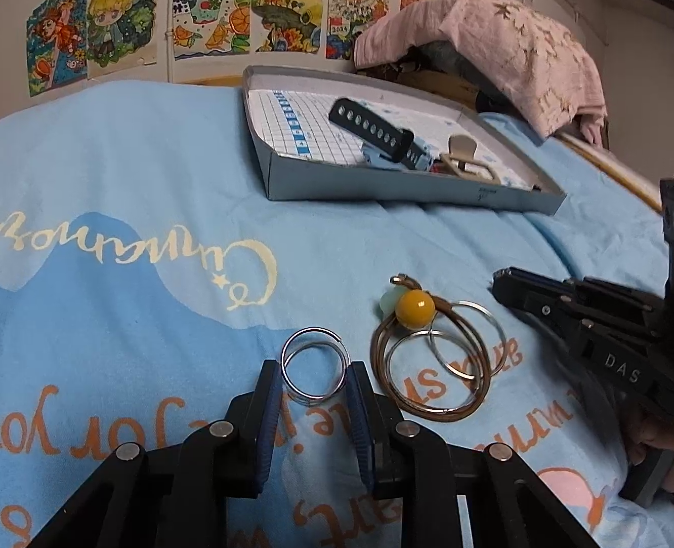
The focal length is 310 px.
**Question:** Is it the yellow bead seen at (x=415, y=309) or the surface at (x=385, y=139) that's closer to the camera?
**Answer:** the yellow bead seen at (x=415, y=309)

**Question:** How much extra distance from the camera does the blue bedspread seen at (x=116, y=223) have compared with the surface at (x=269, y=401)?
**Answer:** 4.1 cm

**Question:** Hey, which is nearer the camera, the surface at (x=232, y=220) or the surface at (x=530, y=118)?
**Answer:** the surface at (x=232, y=220)

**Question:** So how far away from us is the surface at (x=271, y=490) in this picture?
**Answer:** 7.8 cm

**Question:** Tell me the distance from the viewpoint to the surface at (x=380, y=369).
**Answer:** 12.2 cm

